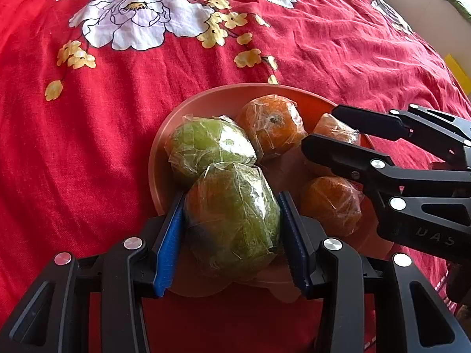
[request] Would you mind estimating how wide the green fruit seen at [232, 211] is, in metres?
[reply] 0.041m or so.
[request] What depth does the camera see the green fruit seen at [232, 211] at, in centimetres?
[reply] I'd say 9.8cm.
